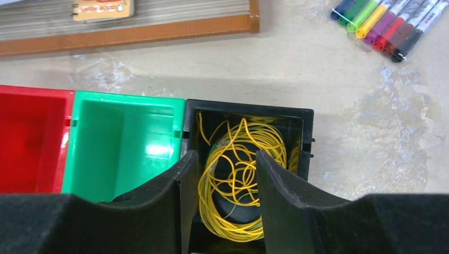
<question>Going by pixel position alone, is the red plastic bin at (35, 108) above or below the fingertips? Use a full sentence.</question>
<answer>In the image, the red plastic bin at (35, 108) is above the fingertips.</answer>
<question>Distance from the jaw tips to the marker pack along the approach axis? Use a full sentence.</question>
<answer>Depth-wise, along the approach, the marker pack lies in front of the fingers by 18.2 cm.</answer>
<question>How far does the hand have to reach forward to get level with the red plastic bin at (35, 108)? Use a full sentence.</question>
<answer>Only counting the approach direction, the red plastic bin at (35, 108) is forward of the fingertip plane by 12.1 cm.</answer>
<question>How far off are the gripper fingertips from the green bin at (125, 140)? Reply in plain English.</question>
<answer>Distance from the fingertips to the green bin at (125, 140): 21.0 cm.</answer>
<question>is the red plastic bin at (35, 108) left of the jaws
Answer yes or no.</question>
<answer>Yes.</answer>
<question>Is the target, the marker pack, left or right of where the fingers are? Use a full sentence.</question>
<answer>From the hand's current position, the marker pack is to the right.</answer>
